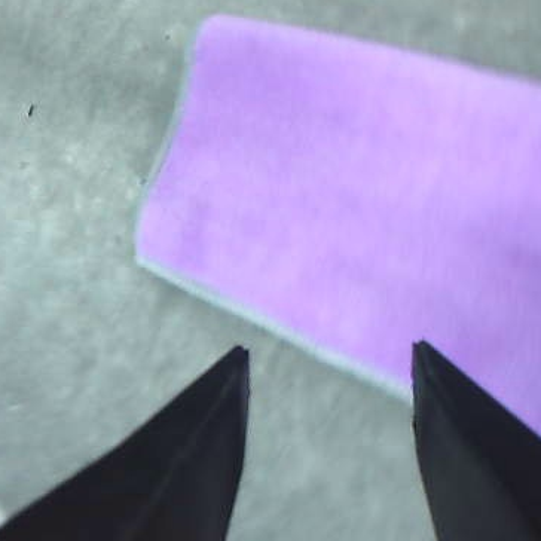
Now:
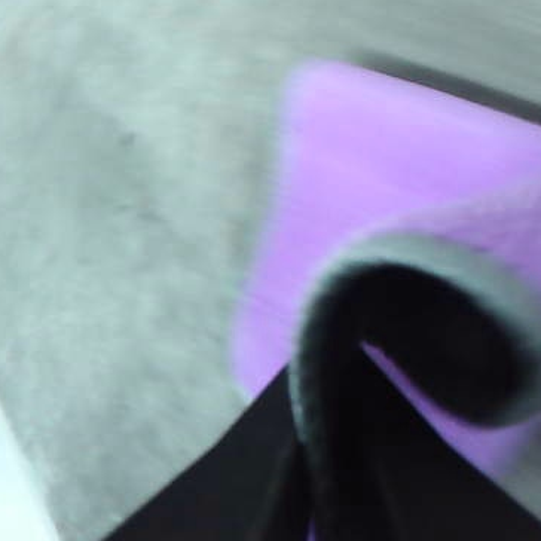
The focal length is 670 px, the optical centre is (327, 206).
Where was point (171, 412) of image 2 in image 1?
[76, 305]
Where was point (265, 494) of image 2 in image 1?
on the gripper
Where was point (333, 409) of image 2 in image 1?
on the gripper
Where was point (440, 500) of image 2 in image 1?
on the gripper
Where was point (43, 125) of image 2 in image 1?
out of view
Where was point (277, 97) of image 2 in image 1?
[173, 59]
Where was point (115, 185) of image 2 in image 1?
[18, 149]
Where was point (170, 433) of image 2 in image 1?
[75, 321]
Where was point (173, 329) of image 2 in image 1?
[78, 243]
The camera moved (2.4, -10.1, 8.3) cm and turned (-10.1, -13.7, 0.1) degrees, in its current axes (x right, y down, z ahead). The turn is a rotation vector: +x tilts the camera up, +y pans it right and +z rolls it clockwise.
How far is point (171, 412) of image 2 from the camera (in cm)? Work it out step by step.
Same point in image 1: (76, 305)
Lens distortion: small
Corrected for the turn = (76, 305) rotated by (10.1, 13.7, -0.1) degrees = (249, 184)
Parallax in y = 184 - 412 = -228 px
Pixels from centre = 184 - 206 = -22 px
Depth = (focal length × move down - pixels from centre × move ahead) / parallax = (670 × (-10.1) - (-22) × 8.3) / (-228) = (-6767 - (-182.6)) / (-228) = -6584.4 / (-228) = 28.9 cm
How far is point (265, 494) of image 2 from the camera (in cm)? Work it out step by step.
Same point in image 1: it moves with the camera, so can't triangulate
Depth by eye ≈ 7.5 cm
